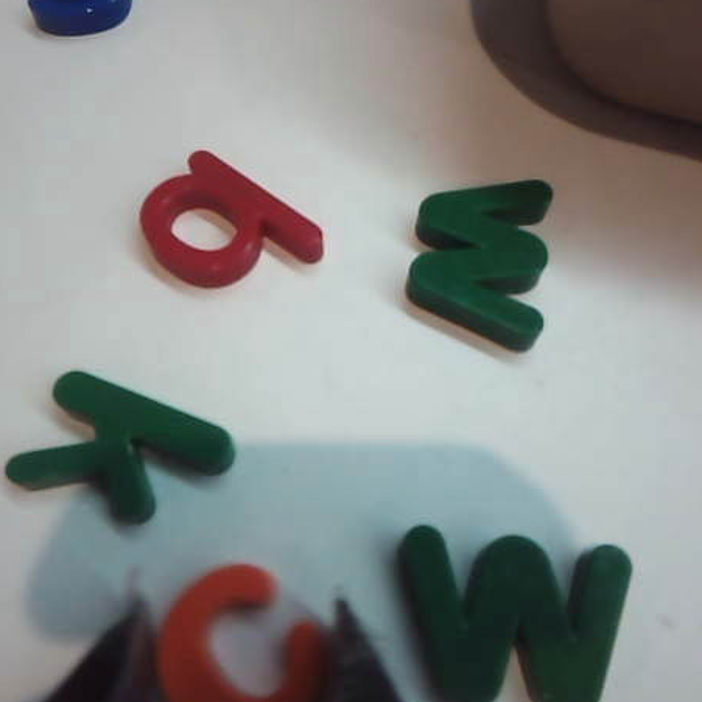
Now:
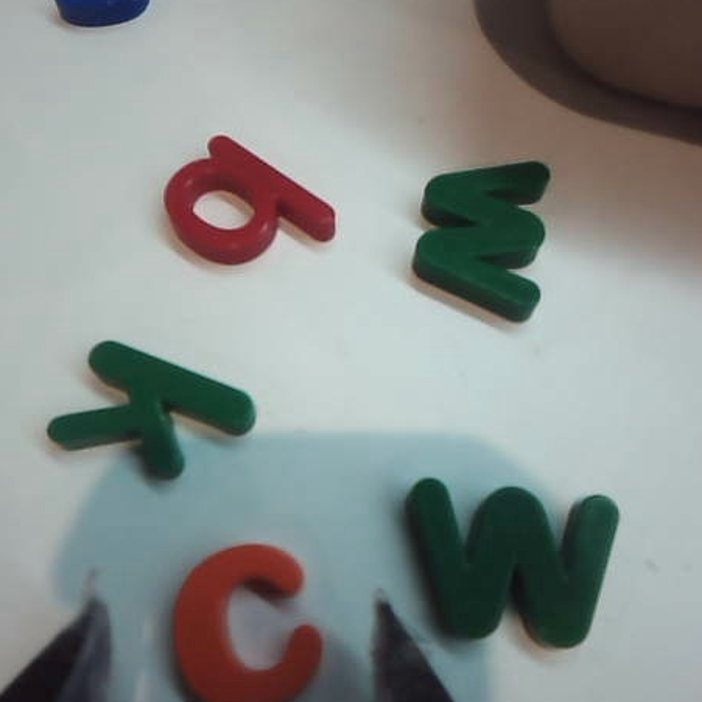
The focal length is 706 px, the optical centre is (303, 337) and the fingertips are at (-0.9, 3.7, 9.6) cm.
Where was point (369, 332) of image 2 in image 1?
[359, 362]
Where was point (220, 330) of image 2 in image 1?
[197, 359]
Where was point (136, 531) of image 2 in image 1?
[102, 580]
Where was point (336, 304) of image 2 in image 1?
[324, 331]
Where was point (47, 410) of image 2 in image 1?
[6, 447]
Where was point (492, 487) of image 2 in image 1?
[492, 537]
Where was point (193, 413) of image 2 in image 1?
[166, 450]
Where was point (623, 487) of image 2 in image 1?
[633, 536]
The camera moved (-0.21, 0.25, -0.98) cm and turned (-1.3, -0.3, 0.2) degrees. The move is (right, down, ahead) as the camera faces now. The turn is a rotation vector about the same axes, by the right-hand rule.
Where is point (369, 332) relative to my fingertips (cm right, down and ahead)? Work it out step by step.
Same point in image 1: (359, 362)
Lens distortion: small
With the camera's turn undone = (359, 362) rotated by (1.3, 0.3, -0.2) degrees = (363, 346)
Disparity in y = 346 − 332 = 14 px
Pixels from centre = 346 − 337 = 9 px
Depth = (focal length × move down − pixels from centre × move ahead) ÷ disparity = (706 × 0.25 − 9 × (-0.98)) ÷ 14 = (176.5 − (-8.82)) ÷ 14 = 185.32 ÷ 14 = 13.2 cm
Right of the camera = (x − centre x) × depth ÷ focal length = (369 − 303) × 13.2 ÷ 706 = 1.2 cm
Down from the camera = (y − centre y) × depth ÷ focal length = (332 − 337) × 13.2 ÷ 706 = -0.1 cm
From the fingertips = (right, down, depth) − fingertips = (1.2, -0.1, 13.2) − (-0.9, 3.7, 9.6) = (2.1, -3.8, 3.6) cm
Between the fingers? no
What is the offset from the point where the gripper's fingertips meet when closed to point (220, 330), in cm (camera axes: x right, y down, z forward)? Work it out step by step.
Same point in image 1: (197, 359)
Lens distortion: small
With the camera's turn undone = (197, 359) rotated by (1.3, 0.3, -0.2) degrees = (201, 343)
Disparity in x = 201 − 220 = -19 px
Pixels from centre = 201 − 303 = -102 px
Depth = (focal length × move right − pixels from centre × move ahead) ÷ disparity = (706 × (-0.21) − (-102) × (-0.98)) ÷ (-19) = (-148.26 − 99.96) ÷ (-19) = -248.22 ÷ (-19) = 13.1 cm
Right of the camera = (x − centre x) × depth ÷ focal length = (220 − 303) × 13.1 ÷ 706 = -1.5 cm
Down from the camera = (y − centre y) × depth ÷ focal length = (330 − 337) × 13.1 ÷ 706 = -0.1 cm
From the fingertips = (right, down, depth) − fingertips = (-1.5, -0.1, 13.1) − (-0.9, 3.7, 9.6) = (-0.6, -3.8, 3.5) cm
Between the fingers? no
